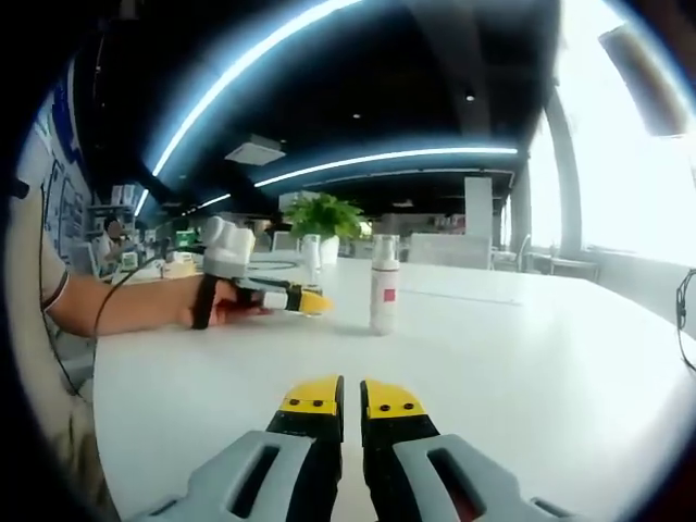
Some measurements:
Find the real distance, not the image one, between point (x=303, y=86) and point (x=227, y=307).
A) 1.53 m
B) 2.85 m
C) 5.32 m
B
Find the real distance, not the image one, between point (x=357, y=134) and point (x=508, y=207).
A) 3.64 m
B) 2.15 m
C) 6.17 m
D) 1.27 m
A
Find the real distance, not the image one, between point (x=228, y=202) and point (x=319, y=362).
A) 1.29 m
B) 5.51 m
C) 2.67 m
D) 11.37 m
B
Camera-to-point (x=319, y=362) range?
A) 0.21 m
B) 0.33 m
A
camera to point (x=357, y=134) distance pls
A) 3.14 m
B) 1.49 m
A
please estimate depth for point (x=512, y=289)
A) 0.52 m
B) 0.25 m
A
